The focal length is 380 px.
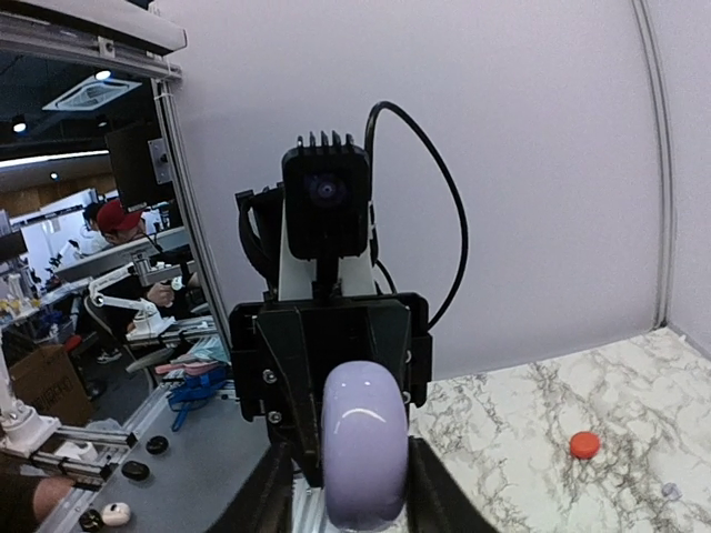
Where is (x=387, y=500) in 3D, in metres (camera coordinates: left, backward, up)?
(-0.009, -0.076, -0.054)

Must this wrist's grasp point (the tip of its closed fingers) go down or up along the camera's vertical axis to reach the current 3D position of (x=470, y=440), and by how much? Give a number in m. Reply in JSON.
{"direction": "down", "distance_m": 0.233}

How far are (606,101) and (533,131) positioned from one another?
189 mm

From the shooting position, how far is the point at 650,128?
605mm

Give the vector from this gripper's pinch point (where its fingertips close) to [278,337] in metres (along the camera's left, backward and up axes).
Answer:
(0.030, -0.067, 0.021)

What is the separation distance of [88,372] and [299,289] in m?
3.637

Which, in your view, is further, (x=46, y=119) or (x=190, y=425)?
(x=46, y=119)

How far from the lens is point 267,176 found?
0.720 metres

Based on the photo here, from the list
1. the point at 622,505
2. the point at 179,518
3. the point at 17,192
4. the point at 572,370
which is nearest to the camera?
the point at 622,505

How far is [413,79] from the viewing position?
640 mm

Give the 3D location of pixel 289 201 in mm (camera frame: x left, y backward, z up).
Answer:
(24, -159, 26)

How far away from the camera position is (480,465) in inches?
19.53

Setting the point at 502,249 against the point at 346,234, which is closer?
the point at 346,234

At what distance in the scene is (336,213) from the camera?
163mm

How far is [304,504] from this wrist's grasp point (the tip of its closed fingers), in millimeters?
509

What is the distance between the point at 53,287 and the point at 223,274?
130.58 inches

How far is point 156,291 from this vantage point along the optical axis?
49.81 inches

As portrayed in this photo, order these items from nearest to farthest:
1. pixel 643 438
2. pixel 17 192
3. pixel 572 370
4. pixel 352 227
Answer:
pixel 352 227
pixel 643 438
pixel 572 370
pixel 17 192

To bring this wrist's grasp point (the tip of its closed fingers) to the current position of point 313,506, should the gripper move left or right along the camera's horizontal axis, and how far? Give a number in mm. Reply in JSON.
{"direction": "left", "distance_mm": 49}

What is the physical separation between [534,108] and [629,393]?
0.557 m

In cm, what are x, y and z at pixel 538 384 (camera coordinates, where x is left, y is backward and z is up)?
(-36.3, -63.8, -22.8)

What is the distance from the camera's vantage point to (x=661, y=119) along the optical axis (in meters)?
0.586

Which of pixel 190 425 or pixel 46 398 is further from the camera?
pixel 46 398

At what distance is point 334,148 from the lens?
0.501 feet

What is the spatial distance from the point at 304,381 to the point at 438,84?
2.133 ft

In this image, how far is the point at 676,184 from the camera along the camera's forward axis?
60.5 cm

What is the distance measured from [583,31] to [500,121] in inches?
11.27
